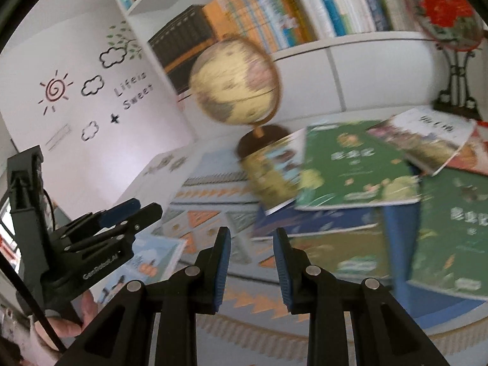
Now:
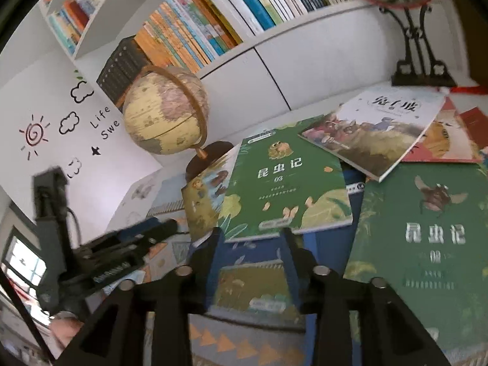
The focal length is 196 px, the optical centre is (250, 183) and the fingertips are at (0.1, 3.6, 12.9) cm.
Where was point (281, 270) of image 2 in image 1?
[370, 235]
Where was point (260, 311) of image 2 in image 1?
[351, 271]
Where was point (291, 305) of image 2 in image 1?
[383, 264]
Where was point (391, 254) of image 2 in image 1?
[445, 226]
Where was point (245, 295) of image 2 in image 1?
[336, 258]
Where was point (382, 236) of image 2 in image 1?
[438, 213]
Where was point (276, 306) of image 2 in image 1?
[367, 266]
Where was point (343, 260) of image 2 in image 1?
[415, 228]
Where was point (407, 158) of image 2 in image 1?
[449, 164]
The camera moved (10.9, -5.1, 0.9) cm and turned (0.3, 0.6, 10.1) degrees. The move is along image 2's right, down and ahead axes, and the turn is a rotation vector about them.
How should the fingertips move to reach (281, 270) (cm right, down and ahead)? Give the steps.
Match in image 1: (370, 235)
Lens distortion: too large to triangulate
Depth by eye ≈ 18.4 cm
Right of the camera ≈ 3.2 cm
Down from the camera ≈ 8.9 cm
From the fingertips = (right, down, depth) − fingertips = (3.2, 8.9, 18.4) − (0.1, 3.6, 12.9) = (3.1, 5.3, 5.5) cm
Would closing now pinch that exact spot? no
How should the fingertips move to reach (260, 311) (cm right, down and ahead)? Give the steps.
Match in image 1: (351, 271)
Lens distortion: too large to triangulate
Depth by eye ≈ 16.3 cm
Right of the camera ≈ 1.1 cm
Down from the camera ≈ 12.6 cm
From the fingertips = (right, down, depth) − fingertips = (1.1, 12.6, 16.3) − (0.1, 3.6, 12.9) = (1.0, 9.0, 3.4) cm
Would closing now pinch that exact spot? no
